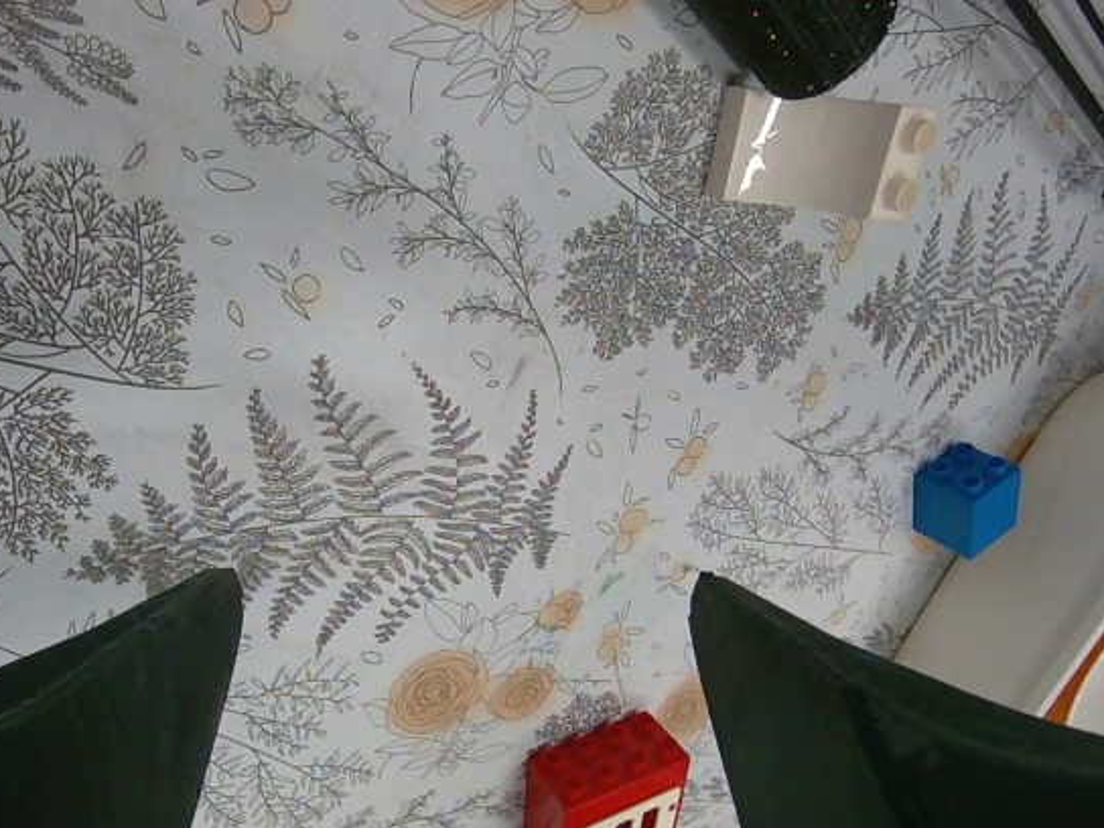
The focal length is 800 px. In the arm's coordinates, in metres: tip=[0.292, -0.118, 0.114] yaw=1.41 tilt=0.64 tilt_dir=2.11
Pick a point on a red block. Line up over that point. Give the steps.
Red block: pixel (603, 792)
Spot straight below the gripper: (302, 420)
Error right in the image ~ 0.099 m
Error up in the image ~ -0.173 m
Image right, in the arm's axes = (cos(yaw), sin(yaw)) = (cos(1.41), sin(1.41)) = (0.160, 0.987)
Image up, in the arm's axes = (-sin(yaw), cos(yaw)) = (-0.987, 0.160)
Move = error right * image right + error up * image up = 0.099 * (0.160, 0.987) + (-0.173) * (-0.987, 0.160) = (0.187, 0.070) m
Goal = tip + move = (0.292, -0.118) + (0.187, 0.070) = (0.479, -0.048) m
Distance to move = sqrt(0.187**2 + 0.070**2) = 0.200 m
Lined up to begin with (within 0.02 m)? 0.200 >= 0.02, so no
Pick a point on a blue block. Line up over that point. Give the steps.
Blue block: pixel (969, 488)
Spot straight below the gripper: (302, 420)
Error right in the image ~ 0.292 m
Error up in the image ~ -0.079 m
Image right, in the arm's axes = (cos(yaw), sin(yaw)) = (cos(1.41), sin(1.41)) = (0.160, 0.987)
Image up, in the arm's axes = (-sin(yaw), cos(yaw)) = (-0.987, 0.160)
Move = error right * image right + error up * image up = 0.292 * (0.160, 0.987) + (-0.079) * (-0.987, 0.160) = (0.125, 0.276) m
Goal = tip + move = (0.292, -0.118) + (0.125, 0.276) = (0.417, 0.158) m
Distance to move = sqrt(0.125**2 + 0.276**2) = 0.303 m
Lined up to begin with (within 0.02 m)? 0.303 >= 0.02, so no
